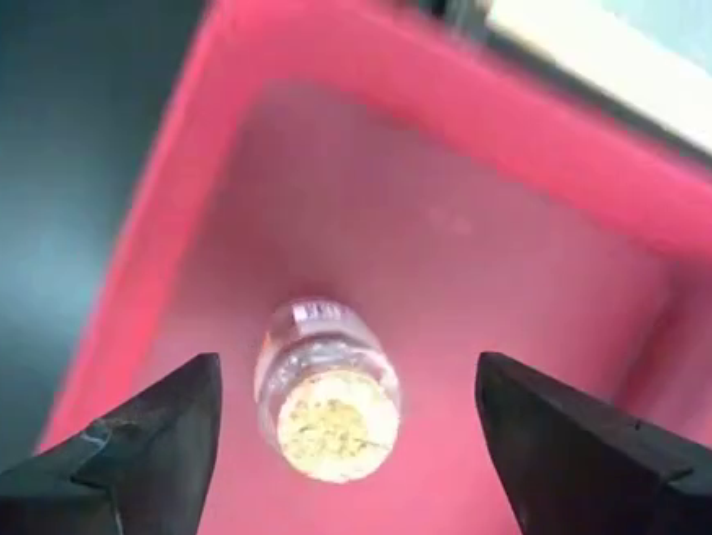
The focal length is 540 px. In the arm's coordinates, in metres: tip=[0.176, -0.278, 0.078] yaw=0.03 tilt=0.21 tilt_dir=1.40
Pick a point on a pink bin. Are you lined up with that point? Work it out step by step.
Pink bin: at (377, 176)
Where the gripper would land: (348, 346)
Gap right in the image ≈ 0.014 m
Gap up in the image ≈ 0.047 m
Image right, in the arm's axes = (cos(yaw), sin(yaw)) = (cos(0.03), sin(0.03)) = (1.000, 0.030)
Image up, in the arm's axes = (-sin(yaw), cos(yaw)) = (-0.030, 1.000)
Move = gap right × image right + gap up × image up = 0.014 × (1.000, 0.030) + 0.047 × (-0.030, 1.000) = (0.013, 0.047) m
New position = tip + move = (0.176, -0.278) + (0.013, 0.047) = (0.189, -0.231) m
Distance to move = √(0.013² + 0.047²) = 0.049 m
Lined up (within 0.02 m)? 0.049 ≥ 0.02, so no
